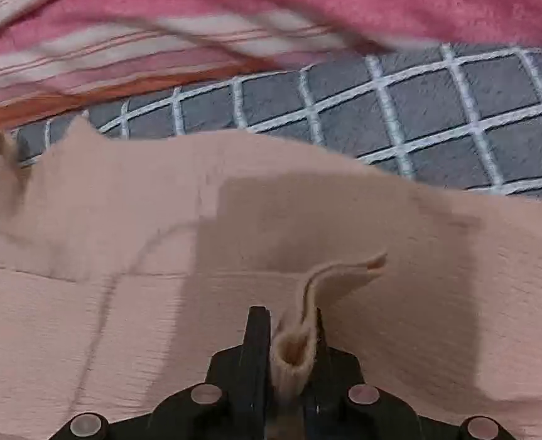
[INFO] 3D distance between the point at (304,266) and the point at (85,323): 109 millimeters
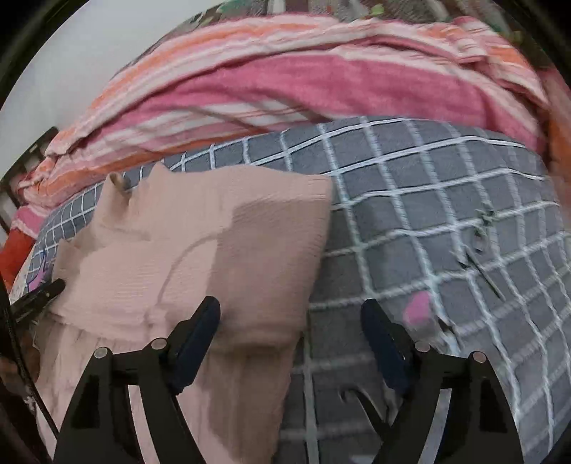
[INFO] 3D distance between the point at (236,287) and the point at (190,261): 53 millimeters
